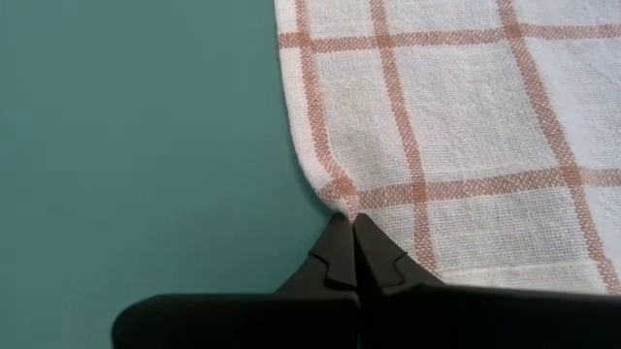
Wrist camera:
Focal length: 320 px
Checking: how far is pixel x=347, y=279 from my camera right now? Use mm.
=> I'd say 64 millimetres.
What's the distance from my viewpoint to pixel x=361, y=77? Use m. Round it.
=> It's roughly 0.13 metres from the lens.
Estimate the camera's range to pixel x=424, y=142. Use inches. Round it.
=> 5 inches.
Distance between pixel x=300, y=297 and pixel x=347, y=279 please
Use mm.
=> About 31 millimetres, straight-line.
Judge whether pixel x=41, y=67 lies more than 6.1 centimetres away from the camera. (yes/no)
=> yes
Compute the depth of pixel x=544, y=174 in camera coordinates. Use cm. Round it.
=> I'd estimate 12 centimetres.
